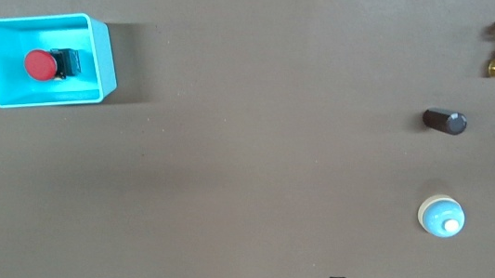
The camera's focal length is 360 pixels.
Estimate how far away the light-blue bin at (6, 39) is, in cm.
45.3
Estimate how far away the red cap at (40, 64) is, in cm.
43.0
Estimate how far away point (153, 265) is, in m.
0.61
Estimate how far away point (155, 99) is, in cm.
52.9
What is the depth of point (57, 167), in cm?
56.5
